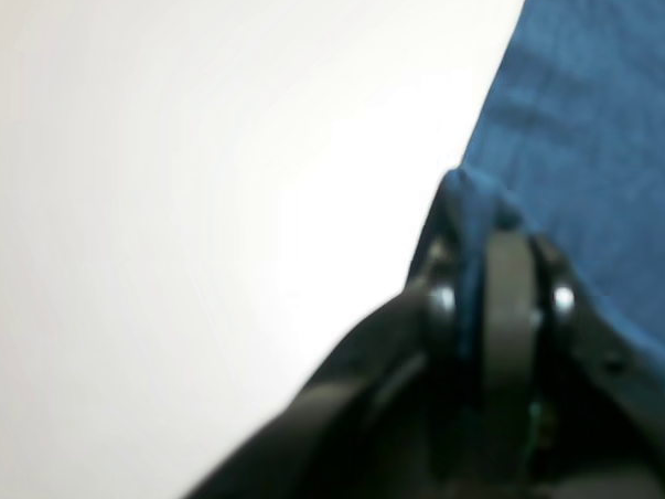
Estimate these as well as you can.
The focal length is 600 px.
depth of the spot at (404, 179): 246 mm
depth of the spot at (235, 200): 250 mm
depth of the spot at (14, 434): 216 mm
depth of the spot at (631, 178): 230 mm
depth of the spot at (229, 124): 269 mm
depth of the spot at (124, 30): 300 mm
